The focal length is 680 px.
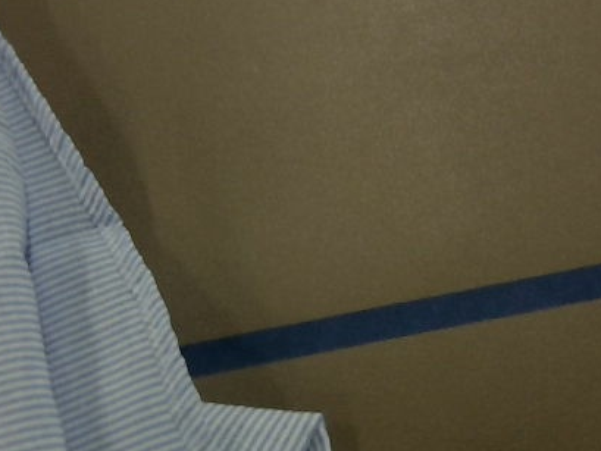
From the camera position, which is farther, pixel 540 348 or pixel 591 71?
pixel 591 71

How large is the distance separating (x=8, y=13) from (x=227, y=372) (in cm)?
14.5

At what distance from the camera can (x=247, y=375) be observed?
0.637ft

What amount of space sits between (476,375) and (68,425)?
0.371ft

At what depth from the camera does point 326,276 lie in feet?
0.658

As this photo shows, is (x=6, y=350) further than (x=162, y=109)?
No

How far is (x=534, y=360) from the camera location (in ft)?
0.621

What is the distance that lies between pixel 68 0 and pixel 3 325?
0.371 ft

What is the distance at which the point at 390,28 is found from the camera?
0.224 meters

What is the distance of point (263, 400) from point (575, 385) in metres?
0.087

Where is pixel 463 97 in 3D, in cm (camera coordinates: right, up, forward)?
(5.1, 4.0, 21.5)

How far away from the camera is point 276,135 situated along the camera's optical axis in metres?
0.216

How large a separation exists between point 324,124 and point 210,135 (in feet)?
0.118

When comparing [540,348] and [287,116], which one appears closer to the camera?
[540,348]

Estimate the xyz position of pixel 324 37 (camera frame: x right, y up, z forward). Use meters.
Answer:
(0.008, 0.062, 0.225)

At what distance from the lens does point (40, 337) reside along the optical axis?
191 millimetres

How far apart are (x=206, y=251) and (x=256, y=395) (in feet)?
0.149

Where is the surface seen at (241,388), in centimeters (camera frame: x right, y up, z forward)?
(-1.7, -4.7, 19.3)

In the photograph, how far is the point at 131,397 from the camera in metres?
0.182

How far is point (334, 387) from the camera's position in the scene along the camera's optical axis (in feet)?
0.627

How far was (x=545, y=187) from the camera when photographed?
0.671ft
